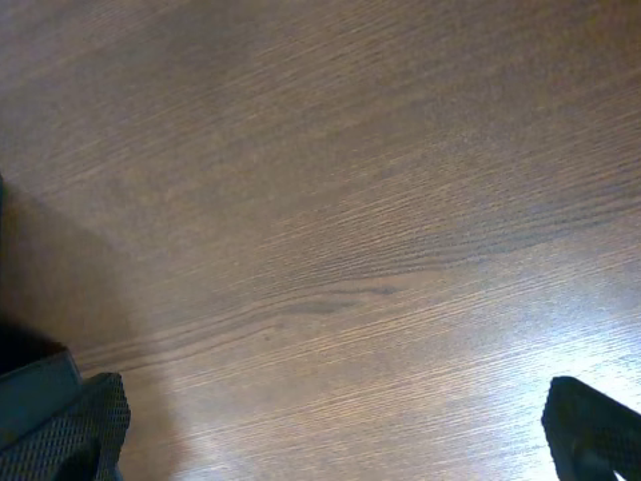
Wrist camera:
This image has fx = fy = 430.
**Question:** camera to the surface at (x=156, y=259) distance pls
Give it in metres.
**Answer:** approx. 0.379 metres

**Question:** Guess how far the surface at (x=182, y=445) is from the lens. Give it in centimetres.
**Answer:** approx. 39.0 centimetres

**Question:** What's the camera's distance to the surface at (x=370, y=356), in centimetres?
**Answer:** approx. 35.1 centimetres

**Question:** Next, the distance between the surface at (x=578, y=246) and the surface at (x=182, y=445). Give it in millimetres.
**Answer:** approx. 371 millimetres

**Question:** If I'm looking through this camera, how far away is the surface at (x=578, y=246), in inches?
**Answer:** approx. 12.4 inches

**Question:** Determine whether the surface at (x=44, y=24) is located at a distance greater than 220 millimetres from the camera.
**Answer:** yes

